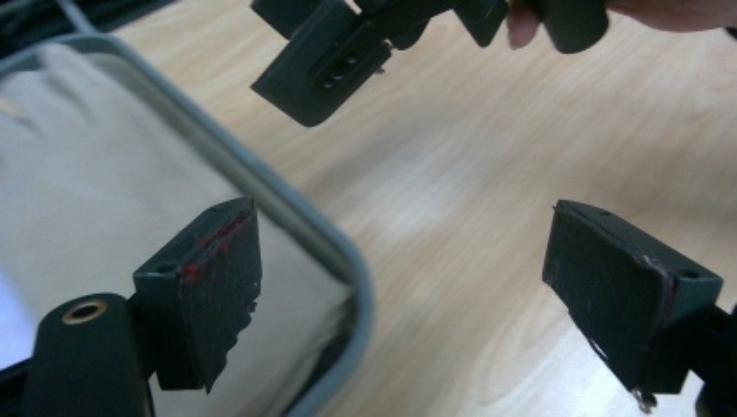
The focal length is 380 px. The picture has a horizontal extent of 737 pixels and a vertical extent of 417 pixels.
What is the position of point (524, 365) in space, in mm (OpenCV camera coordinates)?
(84, 85, 204)

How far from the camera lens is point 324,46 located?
0.110 metres

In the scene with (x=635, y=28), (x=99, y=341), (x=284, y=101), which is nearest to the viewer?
(x=99, y=341)

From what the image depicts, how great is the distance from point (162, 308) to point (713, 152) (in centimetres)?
36.3

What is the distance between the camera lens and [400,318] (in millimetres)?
220

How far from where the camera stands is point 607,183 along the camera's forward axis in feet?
0.870

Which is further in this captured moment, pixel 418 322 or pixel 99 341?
pixel 418 322

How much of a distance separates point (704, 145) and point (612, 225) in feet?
0.932

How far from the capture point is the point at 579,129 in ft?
0.961

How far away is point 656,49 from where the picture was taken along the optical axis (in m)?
0.340

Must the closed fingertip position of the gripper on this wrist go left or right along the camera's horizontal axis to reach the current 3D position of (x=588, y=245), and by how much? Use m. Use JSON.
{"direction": "right", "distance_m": 0.039}

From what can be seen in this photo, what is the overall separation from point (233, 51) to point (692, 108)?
1.321ft

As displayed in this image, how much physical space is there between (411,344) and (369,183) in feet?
0.380

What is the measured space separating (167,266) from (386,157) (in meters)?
0.233

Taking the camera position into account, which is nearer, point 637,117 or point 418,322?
point 418,322

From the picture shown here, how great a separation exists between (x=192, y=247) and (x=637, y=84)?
0.377 metres

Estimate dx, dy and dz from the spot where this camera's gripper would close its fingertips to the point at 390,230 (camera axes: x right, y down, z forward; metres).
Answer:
(0.005, 0.007, 0.139)

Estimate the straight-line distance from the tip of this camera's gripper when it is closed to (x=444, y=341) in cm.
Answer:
12.4

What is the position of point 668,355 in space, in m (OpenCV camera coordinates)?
(0.053, 0.026, 0.067)

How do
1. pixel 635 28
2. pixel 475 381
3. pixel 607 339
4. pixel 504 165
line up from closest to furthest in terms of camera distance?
pixel 607 339
pixel 475 381
pixel 504 165
pixel 635 28

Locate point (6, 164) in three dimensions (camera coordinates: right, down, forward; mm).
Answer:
(-223, -28, 231)

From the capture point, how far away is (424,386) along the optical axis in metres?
0.200

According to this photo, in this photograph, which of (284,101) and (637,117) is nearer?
(284,101)

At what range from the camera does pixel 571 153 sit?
28.0cm

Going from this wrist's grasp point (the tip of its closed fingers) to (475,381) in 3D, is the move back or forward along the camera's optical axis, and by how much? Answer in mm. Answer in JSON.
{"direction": "forward", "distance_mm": 87}

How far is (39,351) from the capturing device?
5.3 centimetres

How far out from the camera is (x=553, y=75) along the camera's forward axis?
32.7cm
